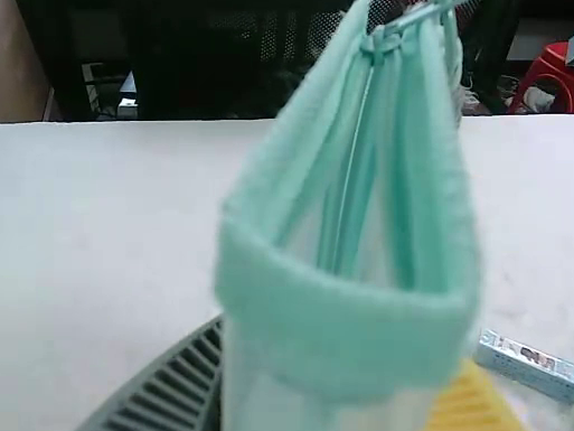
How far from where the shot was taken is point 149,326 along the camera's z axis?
0.971 ft

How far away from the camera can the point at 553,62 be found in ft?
5.003

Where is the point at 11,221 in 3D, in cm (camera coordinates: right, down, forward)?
(-19.3, 0.4, 35.5)

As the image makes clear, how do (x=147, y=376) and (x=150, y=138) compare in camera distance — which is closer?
(x=147, y=376)

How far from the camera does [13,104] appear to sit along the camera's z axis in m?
1.028

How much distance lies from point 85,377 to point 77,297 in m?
0.058

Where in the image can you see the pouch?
[348,281]

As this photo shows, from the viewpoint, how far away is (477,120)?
0.512 meters

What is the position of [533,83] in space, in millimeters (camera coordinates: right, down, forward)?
(774, -415, 1595)

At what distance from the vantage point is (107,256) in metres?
0.335

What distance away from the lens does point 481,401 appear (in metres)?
0.138

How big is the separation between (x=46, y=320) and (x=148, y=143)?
19.0 centimetres

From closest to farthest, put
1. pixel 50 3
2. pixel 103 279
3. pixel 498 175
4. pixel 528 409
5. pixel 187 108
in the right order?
pixel 528 409 → pixel 103 279 → pixel 498 175 → pixel 187 108 → pixel 50 3

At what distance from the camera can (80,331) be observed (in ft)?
0.952

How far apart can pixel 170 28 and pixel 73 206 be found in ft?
0.943

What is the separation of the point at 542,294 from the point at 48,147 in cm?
39.3

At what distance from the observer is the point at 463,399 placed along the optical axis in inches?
5.48

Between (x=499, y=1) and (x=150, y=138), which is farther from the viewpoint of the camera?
(x=499, y=1)

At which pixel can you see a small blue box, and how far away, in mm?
(529,359), 278 mm
